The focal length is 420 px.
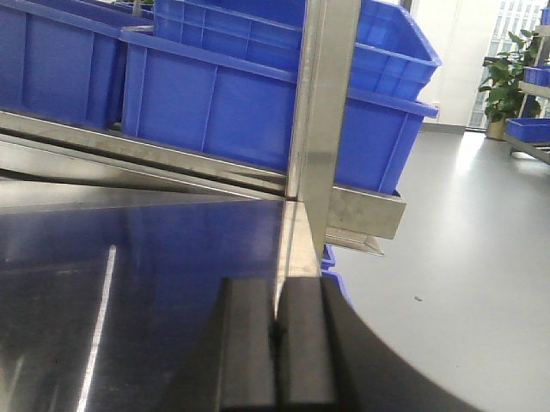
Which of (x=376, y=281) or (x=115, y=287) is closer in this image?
(x=115, y=287)

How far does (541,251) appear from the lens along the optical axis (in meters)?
2.773

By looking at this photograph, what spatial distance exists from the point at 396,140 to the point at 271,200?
0.681ft

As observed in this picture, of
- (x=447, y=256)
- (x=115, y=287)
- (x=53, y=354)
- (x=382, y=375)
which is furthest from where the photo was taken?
(x=447, y=256)

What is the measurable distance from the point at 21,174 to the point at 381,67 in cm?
54.3

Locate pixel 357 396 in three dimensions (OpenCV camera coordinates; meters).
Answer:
(0.013, 0.033, 0.069)

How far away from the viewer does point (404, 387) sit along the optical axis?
0.231 ft

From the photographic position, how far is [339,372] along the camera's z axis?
8.0 cm

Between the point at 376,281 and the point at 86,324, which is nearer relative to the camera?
the point at 86,324

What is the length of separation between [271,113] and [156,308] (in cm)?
36.6

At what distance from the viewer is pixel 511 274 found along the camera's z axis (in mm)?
2484

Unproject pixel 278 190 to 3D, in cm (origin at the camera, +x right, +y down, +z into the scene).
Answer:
(0.6, -0.1, 64.0)

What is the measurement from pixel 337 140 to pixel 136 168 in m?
0.290

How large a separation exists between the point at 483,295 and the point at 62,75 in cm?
225.7

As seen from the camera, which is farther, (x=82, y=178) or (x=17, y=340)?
(x=82, y=178)

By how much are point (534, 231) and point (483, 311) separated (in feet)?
4.043

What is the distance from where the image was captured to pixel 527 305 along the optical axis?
2207 millimetres

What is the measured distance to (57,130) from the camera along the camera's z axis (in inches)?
23.81

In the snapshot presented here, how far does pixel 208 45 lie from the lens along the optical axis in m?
0.602

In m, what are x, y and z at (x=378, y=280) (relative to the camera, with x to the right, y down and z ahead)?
(0.552, 0.471, 2.267)

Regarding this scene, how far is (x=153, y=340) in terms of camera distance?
0.322 m

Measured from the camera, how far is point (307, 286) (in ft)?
0.353

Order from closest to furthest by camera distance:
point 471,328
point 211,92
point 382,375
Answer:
point 382,375
point 211,92
point 471,328
